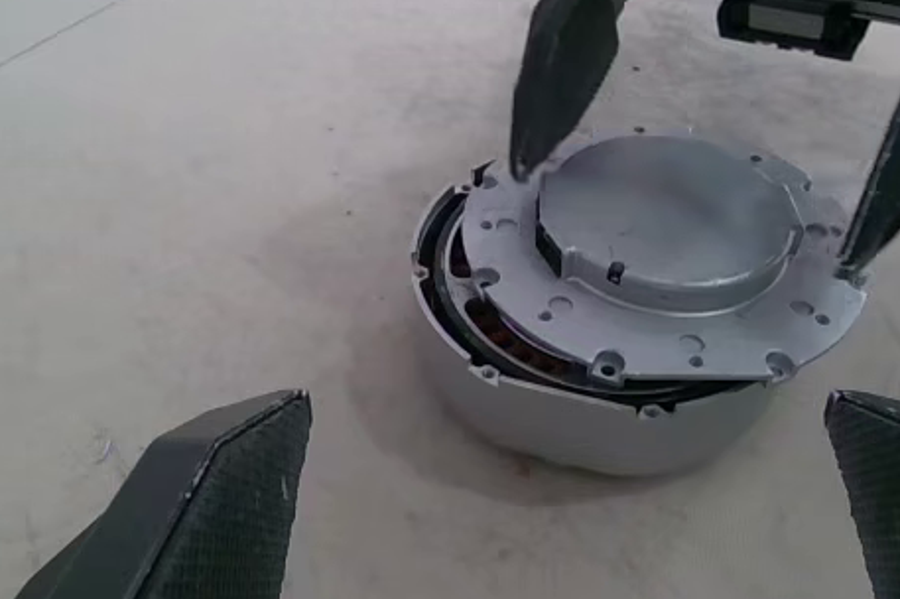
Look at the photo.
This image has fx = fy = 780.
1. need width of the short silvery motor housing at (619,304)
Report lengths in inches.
3.6 in.
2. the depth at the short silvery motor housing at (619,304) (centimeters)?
16.2 cm.
